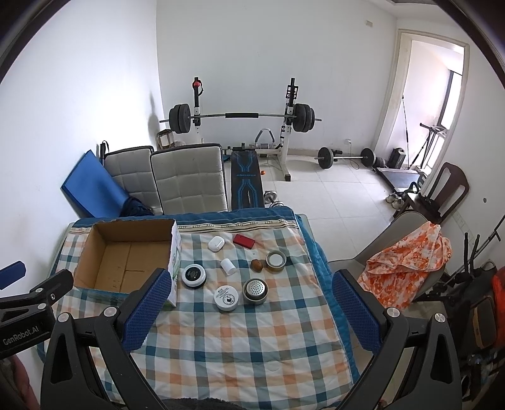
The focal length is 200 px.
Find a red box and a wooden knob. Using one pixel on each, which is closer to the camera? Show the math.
Red box: at (244, 241), depth ≈ 64.8 cm
Wooden knob: at (257, 266), depth ≈ 57.3 cm
Comparison: 57.3 < 64.8
Answer: wooden knob
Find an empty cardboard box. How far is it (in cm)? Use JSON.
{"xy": [126, 254], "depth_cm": 57.7}
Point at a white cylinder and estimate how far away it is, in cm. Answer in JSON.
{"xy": [227, 266], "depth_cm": 56.2}
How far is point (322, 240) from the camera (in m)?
1.580
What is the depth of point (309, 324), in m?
0.453
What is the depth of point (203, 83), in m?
1.727
